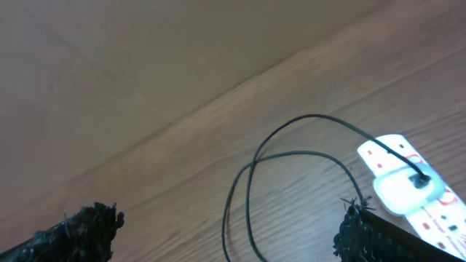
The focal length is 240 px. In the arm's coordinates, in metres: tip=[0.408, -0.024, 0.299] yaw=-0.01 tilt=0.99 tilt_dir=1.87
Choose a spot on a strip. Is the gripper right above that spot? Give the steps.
Strip: at (435, 227)
Spot straight below the gripper: (320, 244)
Error right in the image ≈ 0.136 m
Error up in the image ≈ 0.016 m
Image right, in the arm's axes = (cos(yaw), sin(yaw)) = (cos(-0.01), sin(-0.01)) = (1.000, -0.010)
Image up, in the arm's axes = (-sin(yaw), cos(yaw)) = (0.010, 1.000)
Move = error right · image right + error up · image up = 0.136 · (1.000, -0.010) + 0.016 · (0.010, 1.000) = (0.136, 0.015) m
Target = tip + move = (0.408, -0.024) + (0.136, 0.015) = (0.544, -0.009) m
Distance to move = √(0.136² + 0.015²) = 0.137 m
Lined up (within 0.02 m)? 0.137 ≥ 0.02, so no
